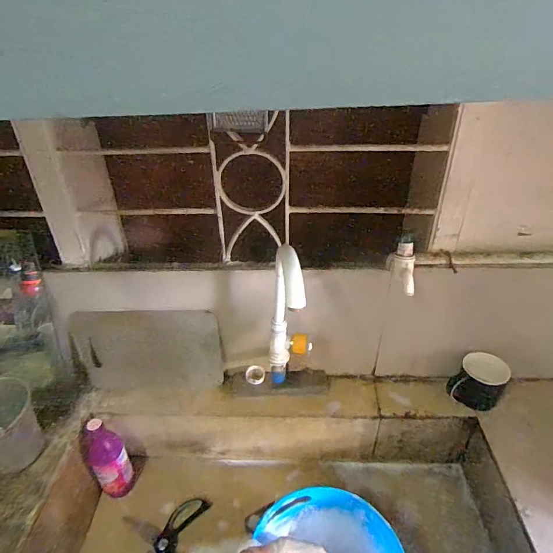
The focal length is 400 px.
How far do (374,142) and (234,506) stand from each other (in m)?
0.757

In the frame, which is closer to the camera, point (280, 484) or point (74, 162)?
point (74, 162)

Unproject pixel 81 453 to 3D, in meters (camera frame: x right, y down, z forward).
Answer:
(-0.364, 0.330, 0.755)

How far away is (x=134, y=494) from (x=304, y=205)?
0.683m

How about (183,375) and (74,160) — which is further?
(183,375)

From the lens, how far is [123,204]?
835 millimetres

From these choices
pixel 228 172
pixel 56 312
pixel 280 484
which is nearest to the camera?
pixel 228 172

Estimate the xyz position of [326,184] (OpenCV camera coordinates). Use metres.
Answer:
(0.087, -0.159, 0.694)

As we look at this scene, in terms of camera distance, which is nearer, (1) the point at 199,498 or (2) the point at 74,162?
(2) the point at 74,162

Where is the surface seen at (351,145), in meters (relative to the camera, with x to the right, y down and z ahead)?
(0.125, -0.217, 0.670)

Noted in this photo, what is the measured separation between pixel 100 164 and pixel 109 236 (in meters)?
0.147

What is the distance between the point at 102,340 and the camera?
2.671 ft

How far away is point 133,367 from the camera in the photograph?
0.839m

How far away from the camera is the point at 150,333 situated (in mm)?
821

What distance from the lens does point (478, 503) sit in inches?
30.70

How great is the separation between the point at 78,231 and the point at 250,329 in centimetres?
37.3

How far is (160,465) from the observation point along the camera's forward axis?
2.857 feet

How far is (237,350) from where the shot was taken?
855 millimetres

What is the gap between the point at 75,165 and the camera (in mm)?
685

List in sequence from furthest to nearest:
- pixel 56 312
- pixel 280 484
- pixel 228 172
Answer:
pixel 280 484 > pixel 56 312 > pixel 228 172

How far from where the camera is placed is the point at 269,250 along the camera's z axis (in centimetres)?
73.1

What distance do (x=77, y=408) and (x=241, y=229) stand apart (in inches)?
19.77

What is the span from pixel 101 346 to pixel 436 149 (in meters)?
0.729
